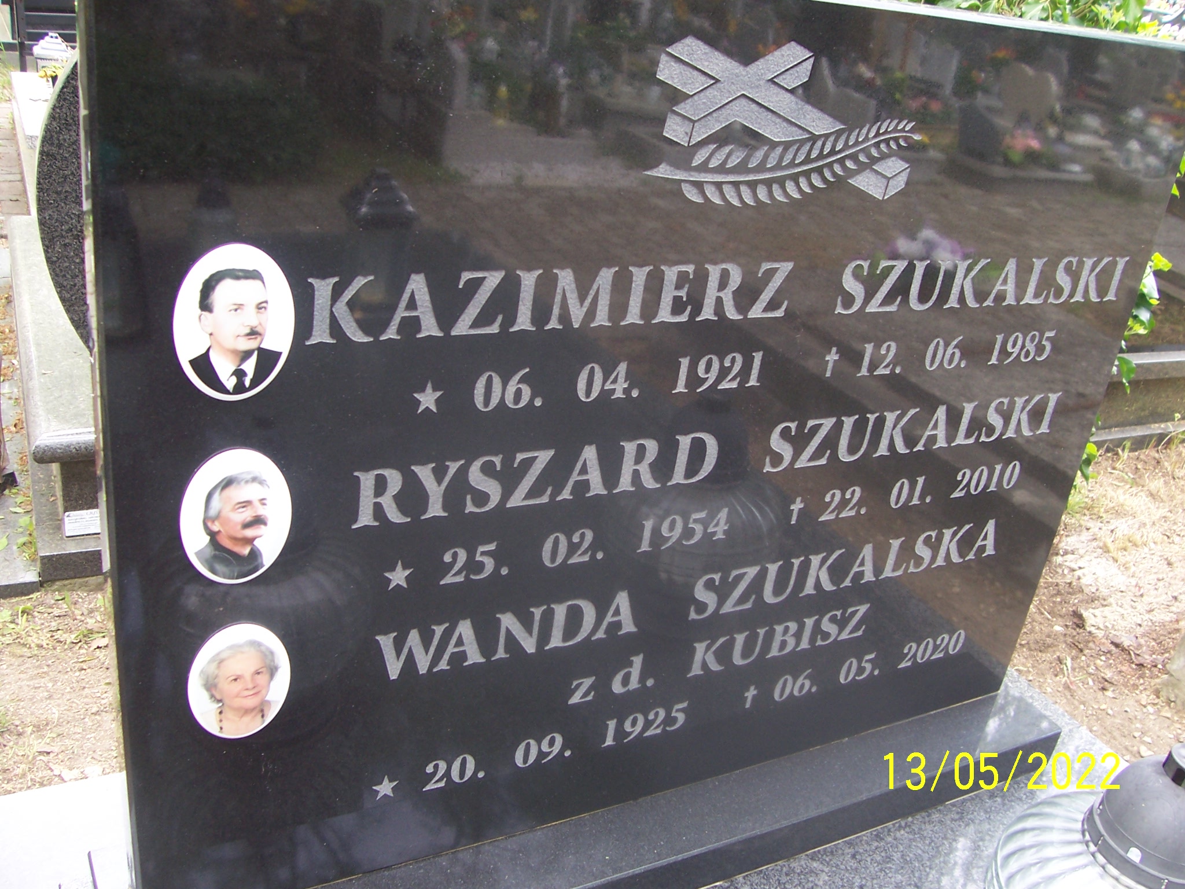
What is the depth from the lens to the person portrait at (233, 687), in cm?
120.4
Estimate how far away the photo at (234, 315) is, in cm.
102.5
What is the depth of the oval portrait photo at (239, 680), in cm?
120.0
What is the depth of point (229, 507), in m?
1.107
